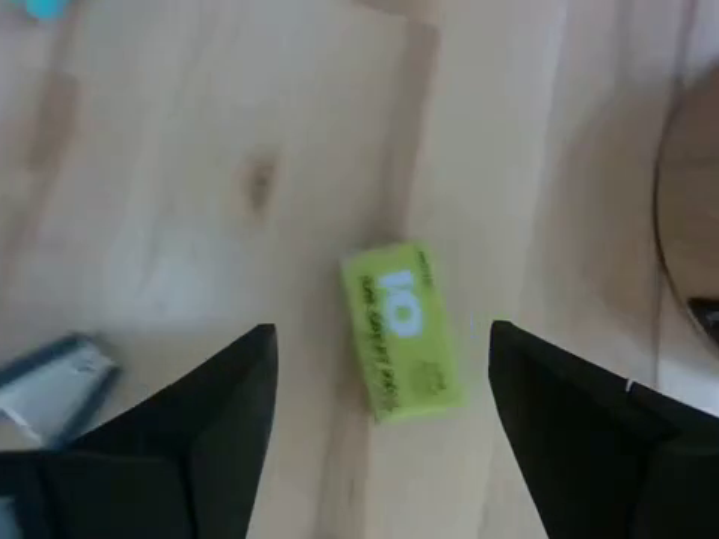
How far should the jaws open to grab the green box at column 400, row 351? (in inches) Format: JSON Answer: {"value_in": 1.1}
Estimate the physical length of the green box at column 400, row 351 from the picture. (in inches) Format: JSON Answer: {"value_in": 2.0}
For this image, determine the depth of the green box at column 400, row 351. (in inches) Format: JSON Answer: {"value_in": 5.5}
